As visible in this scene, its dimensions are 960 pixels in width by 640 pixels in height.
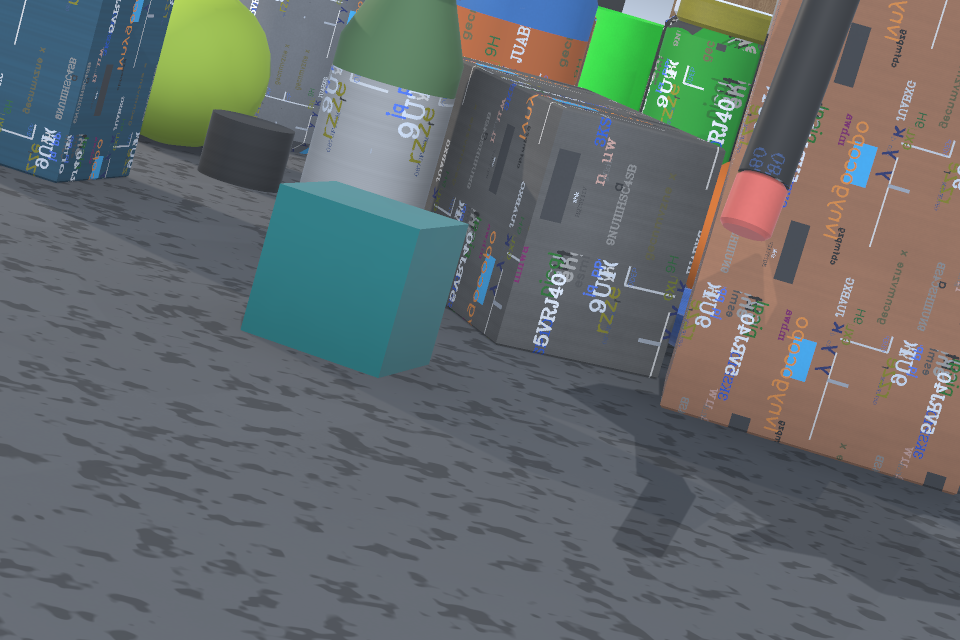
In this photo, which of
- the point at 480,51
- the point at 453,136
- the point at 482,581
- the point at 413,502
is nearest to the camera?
the point at 482,581

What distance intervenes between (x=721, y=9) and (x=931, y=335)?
51.6 cm

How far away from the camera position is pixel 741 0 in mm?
2543

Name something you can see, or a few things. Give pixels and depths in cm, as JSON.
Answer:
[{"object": "cylinder", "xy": [245, 151], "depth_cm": 98.1}, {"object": "cube", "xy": [353, 277], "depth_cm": 67.9}]

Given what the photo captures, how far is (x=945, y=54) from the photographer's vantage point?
735 millimetres

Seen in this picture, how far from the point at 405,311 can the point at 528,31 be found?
328 mm

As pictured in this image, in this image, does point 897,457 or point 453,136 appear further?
point 453,136

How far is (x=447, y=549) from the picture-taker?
0.519m

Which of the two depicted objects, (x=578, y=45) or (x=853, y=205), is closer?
(x=853, y=205)

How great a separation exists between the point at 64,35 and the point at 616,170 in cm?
20.9

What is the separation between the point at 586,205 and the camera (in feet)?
2.571

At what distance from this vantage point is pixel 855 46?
0.737 m

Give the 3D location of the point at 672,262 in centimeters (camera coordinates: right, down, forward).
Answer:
(6.4, -1.9, 79.9)

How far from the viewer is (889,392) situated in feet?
2.461

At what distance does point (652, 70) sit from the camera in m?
1.400

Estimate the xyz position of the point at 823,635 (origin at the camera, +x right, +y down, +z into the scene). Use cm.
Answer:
(7.6, 7.0, 53.7)

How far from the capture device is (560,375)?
0.765 metres

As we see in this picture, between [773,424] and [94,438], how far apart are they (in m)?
0.289
